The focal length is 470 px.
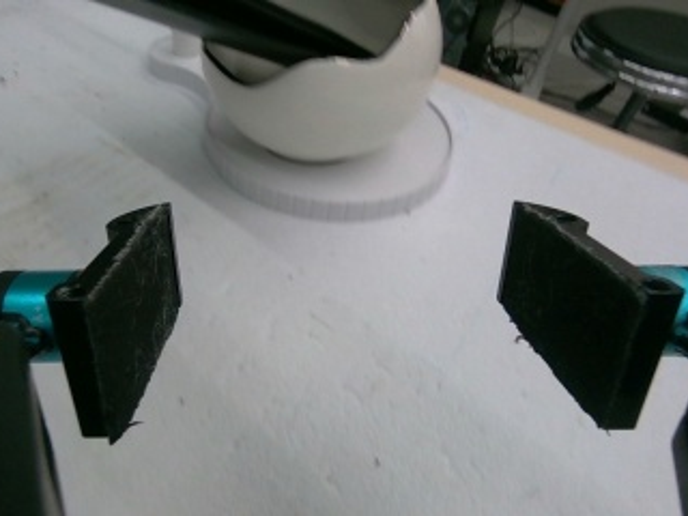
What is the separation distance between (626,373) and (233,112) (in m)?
0.22

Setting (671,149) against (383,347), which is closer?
(383,347)

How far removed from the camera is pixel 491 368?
21.7 cm

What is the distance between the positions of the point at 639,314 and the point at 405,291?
0.16 meters

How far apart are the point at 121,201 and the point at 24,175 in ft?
0.21

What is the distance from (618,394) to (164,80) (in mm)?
362

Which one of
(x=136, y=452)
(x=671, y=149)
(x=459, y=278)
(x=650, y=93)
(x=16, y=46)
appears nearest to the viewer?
(x=136, y=452)

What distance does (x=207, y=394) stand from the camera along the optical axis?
18.8 cm

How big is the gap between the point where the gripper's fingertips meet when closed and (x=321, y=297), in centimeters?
11.9

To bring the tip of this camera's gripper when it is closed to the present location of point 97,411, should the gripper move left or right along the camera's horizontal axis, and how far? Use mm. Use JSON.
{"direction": "left", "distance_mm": 38}

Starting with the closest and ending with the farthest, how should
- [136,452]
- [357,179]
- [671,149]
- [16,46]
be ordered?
[136,452] < [357,179] < [16,46] < [671,149]

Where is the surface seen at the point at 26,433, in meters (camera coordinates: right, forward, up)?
(-0.035, 0.049, -0.020)

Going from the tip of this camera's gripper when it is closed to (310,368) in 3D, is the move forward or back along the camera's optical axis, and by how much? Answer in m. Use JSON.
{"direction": "forward", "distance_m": 0.090}

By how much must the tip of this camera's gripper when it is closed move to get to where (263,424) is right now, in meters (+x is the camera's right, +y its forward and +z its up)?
(-0.031, 0.071, -0.060)

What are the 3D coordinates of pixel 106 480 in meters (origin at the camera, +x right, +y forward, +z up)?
(-0.085, 0.160, -0.080)

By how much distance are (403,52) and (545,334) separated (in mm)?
162

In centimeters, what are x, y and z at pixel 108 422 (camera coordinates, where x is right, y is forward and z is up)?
(-3.8, 7.2, -2.7)

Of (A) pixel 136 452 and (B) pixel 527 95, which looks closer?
(A) pixel 136 452

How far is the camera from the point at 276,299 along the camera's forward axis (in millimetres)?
226

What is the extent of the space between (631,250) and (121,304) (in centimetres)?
29.1

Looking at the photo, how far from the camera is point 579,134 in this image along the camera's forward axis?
1.277 ft

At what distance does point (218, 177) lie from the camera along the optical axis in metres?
0.28

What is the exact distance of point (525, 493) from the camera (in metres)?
0.18

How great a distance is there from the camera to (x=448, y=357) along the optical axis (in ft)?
0.71

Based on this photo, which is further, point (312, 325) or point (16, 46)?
point (16, 46)

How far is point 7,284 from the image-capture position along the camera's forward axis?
0.08m

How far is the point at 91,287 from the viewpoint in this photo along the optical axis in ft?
0.23
